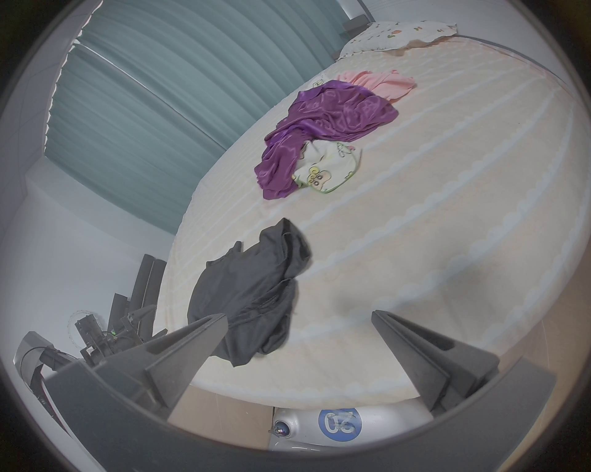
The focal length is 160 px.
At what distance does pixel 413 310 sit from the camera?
0.121 metres

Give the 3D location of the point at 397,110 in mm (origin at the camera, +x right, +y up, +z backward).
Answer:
(203, 251, -230)

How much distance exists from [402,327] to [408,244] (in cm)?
11.8

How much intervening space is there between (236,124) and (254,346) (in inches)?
66.62

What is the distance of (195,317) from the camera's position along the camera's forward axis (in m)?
0.302

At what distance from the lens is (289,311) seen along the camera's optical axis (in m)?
0.201

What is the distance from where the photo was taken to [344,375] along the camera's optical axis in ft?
0.424

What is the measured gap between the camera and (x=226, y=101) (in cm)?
107.5

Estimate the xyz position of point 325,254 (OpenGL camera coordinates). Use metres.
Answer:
(0.041, -0.025, -0.212)

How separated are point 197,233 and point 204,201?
0.916 ft

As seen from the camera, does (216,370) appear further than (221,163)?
No

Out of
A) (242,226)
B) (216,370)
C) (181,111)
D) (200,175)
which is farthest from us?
(200,175)

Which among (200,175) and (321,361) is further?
(200,175)

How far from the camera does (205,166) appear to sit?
1508mm

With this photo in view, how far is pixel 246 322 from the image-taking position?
18.8cm

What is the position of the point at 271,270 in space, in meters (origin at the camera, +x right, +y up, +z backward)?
(-0.035, -0.051, -0.234)

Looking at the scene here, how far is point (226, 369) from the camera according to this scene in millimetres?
216

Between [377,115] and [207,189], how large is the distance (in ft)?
3.076

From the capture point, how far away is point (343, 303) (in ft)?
0.550

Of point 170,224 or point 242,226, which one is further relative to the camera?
point 170,224

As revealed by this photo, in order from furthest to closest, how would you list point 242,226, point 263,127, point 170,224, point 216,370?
point 170,224
point 263,127
point 242,226
point 216,370

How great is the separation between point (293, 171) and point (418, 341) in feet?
0.919

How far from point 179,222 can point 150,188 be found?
25.71 inches
